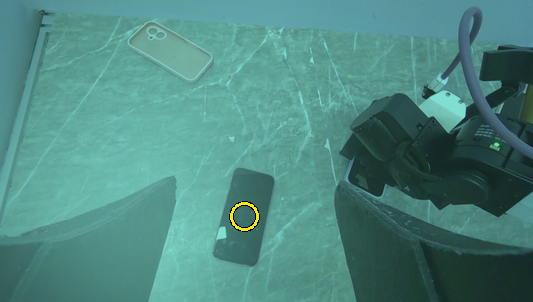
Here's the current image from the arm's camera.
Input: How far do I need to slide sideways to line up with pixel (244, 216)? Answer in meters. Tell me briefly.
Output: The lateral move that lines the hand up with pixel (244, 216) is 0.029m left.
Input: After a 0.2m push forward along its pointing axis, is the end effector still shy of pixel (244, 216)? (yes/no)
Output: No
